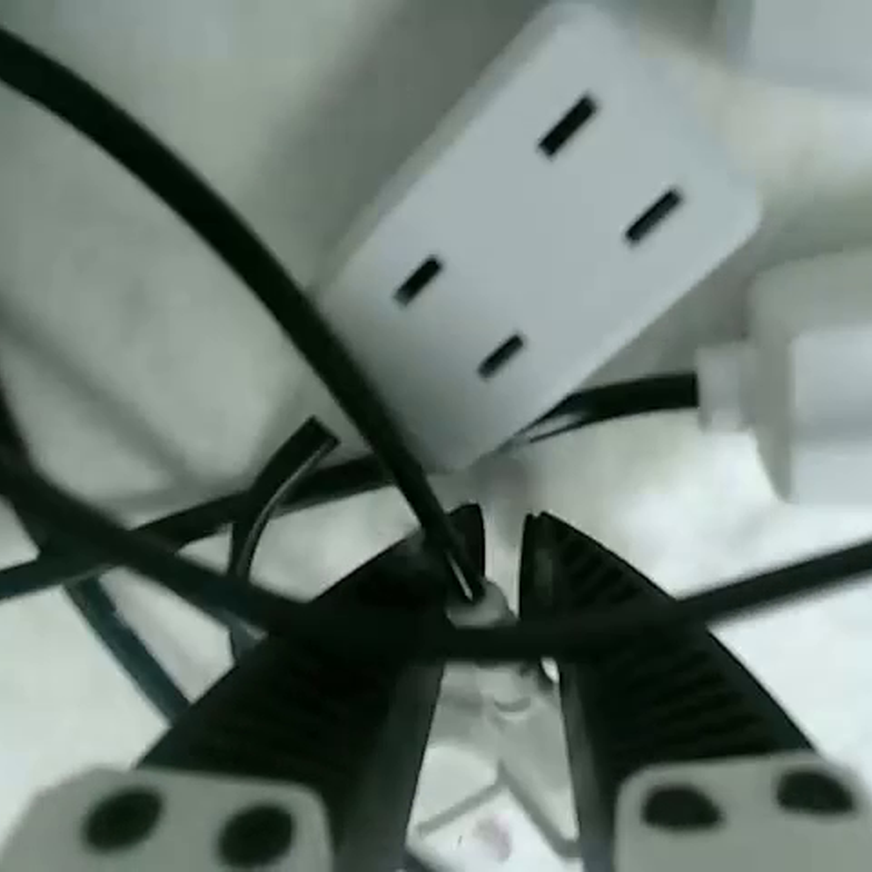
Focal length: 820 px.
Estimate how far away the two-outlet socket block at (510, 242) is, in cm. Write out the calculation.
Physical size ≈ 4.7 cm
Edge pixels: (363, 370), (681, 95)
Size in pixels = √((681 − 363)² + (370 − 95)²) = 420 px
Depth = focal length × physical size / size in pixels = 820 × 4.7 / 420 = 9.2 cm
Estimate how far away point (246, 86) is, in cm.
10.6
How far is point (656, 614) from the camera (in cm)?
9.3
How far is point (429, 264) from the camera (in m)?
0.094
